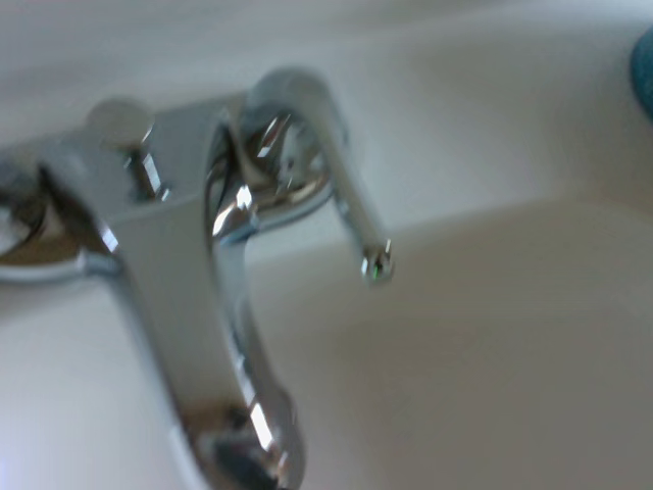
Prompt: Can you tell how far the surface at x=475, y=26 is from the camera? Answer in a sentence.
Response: From where the picture was taken, the surface at x=475, y=26 is about 23.7 cm away.

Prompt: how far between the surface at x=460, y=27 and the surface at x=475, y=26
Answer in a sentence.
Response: The Euclidean distance from the surface at x=460, y=27 to the surface at x=475, y=26 measures 0.6 cm.

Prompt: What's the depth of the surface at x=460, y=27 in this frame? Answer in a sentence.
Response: Along the camera's viewing axis, the surface at x=460, y=27 is 23.6 cm out.

